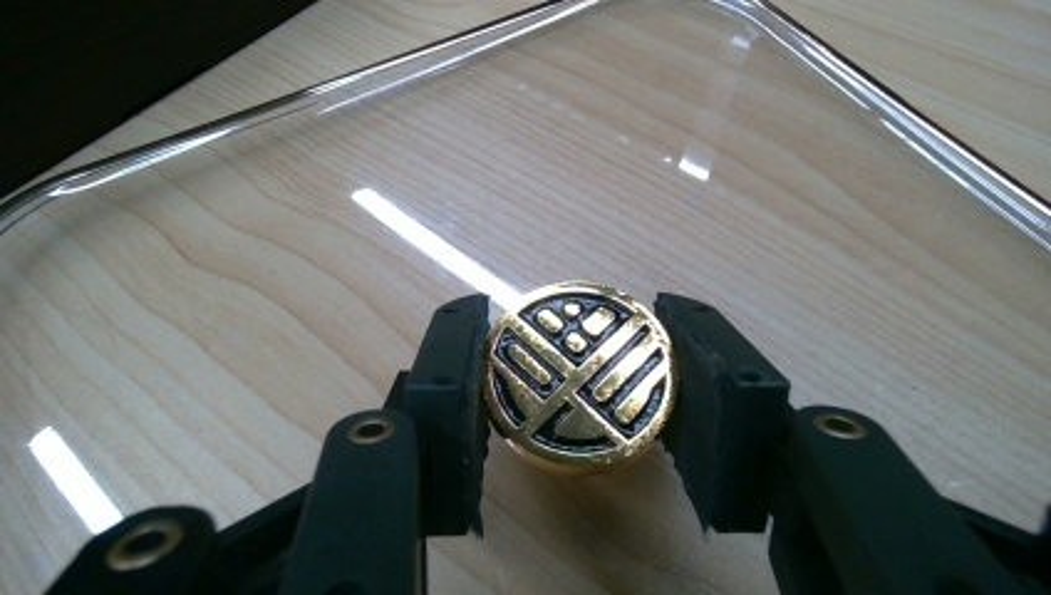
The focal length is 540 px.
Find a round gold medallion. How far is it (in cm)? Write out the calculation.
Position in the image: (578, 348)
Edge pixels: (487, 376), (675, 376)
Span in the image = 675 − 487 = 188 px
Actual span ≈ 2.9 cm
Depth = focal length × actual span ÷ span in the image = 540 × 2.9 ÷ 188 = 8.3 cm
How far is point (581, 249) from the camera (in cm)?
14.2
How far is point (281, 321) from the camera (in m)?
0.137
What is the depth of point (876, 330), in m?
0.126
